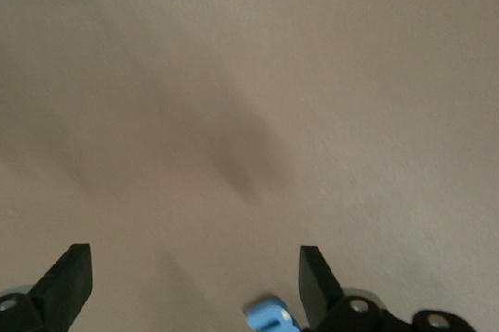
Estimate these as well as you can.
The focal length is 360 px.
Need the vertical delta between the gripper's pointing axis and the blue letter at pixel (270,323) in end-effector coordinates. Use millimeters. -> 57 mm down
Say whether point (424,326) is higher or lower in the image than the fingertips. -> Lower
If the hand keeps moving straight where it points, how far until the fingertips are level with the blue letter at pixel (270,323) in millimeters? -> 44 mm
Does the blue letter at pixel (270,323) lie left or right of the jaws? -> Right
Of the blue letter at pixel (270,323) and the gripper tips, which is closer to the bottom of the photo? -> The blue letter at pixel (270,323)
